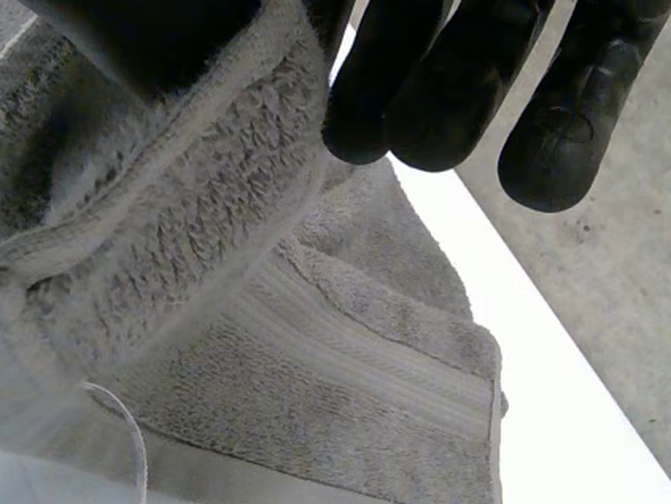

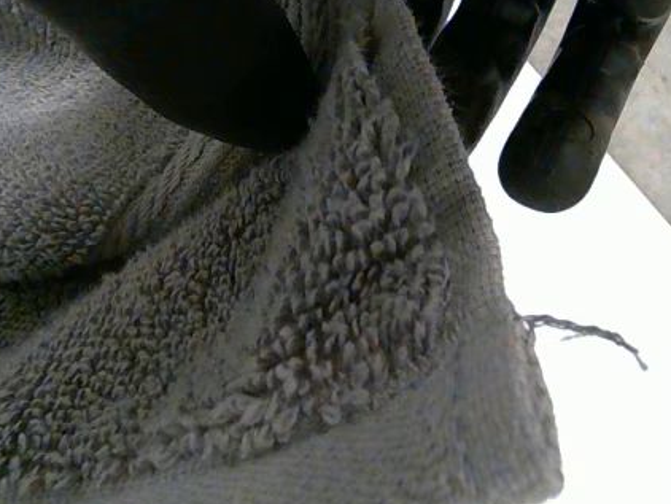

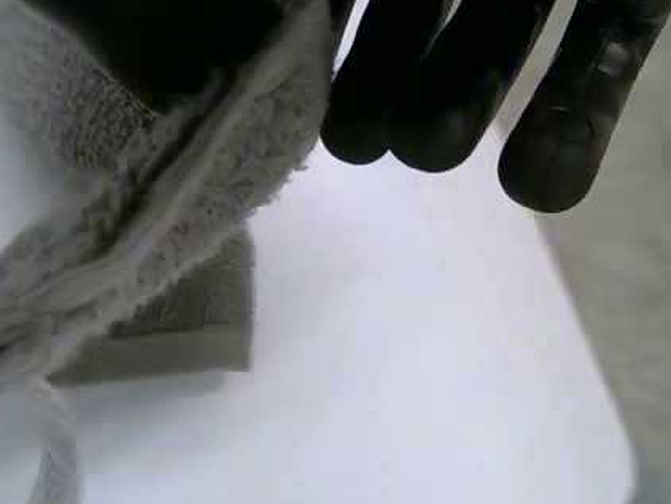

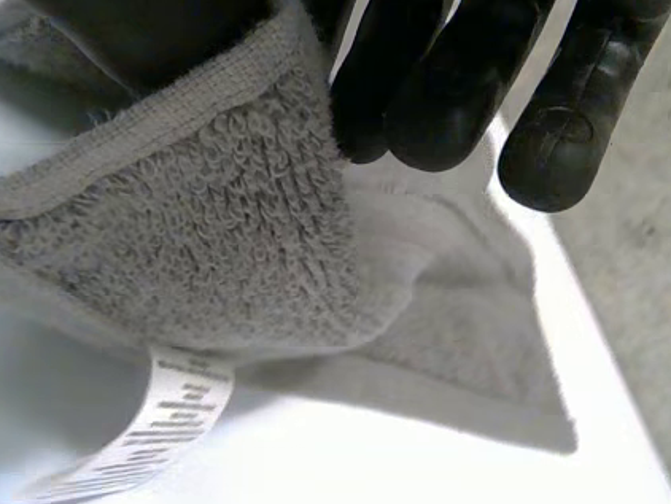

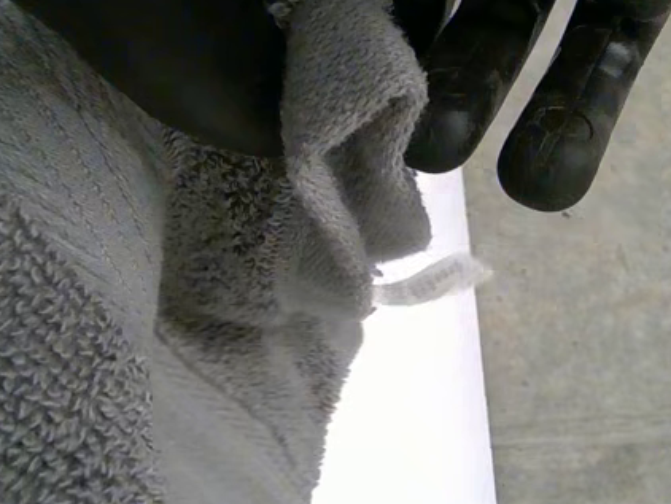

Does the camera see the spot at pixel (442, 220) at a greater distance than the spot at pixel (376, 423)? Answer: yes
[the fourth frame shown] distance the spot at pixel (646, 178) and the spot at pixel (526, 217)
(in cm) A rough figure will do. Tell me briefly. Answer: Around 11 centimetres, point to point.
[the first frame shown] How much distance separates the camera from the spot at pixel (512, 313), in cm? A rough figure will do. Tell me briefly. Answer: It's roughly 59 centimetres from the lens.
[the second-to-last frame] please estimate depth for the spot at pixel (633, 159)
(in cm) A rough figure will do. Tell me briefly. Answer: About 56 centimetres from the camera.
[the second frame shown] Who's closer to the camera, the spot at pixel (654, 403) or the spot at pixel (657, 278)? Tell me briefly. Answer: Going with the spot at pixel (654, 403).
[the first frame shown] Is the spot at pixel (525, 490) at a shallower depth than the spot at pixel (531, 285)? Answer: yes
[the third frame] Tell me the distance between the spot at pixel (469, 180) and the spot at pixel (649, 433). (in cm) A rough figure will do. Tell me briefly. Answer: It comes to 34 centimetres.
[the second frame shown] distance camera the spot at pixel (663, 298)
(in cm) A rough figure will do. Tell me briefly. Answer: Around 54 centimetres.
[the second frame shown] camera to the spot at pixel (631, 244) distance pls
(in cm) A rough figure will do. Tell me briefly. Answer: The camera is 55 centimetres from the spot at pixel (631, 244).
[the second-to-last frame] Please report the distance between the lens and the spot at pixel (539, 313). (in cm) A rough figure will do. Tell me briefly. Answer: Maybe 50 centimetres.
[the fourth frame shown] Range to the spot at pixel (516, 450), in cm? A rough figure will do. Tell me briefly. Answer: 39 centimetres or so.
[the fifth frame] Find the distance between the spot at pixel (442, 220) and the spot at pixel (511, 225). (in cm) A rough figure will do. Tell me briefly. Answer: Around 11 centimetres.
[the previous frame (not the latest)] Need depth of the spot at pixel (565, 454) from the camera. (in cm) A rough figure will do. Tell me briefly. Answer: Depth: 44 centimetres.
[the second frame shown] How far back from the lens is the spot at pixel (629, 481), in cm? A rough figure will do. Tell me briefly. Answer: Depth: 41 centimetres.
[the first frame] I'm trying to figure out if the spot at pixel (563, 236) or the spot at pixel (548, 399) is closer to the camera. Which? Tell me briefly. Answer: The spot at pixel (548, 399), it seems.
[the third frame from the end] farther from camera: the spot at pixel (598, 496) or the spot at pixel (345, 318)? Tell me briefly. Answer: It's the spot at pixel (598, 496).
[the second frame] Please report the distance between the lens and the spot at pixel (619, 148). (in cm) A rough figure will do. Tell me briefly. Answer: Roughly 62 centimetres from the viewpoint.
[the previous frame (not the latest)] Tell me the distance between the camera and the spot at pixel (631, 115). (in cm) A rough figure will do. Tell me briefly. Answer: 56 centimetres from the camera.
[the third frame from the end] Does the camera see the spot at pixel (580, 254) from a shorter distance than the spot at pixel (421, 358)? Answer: no
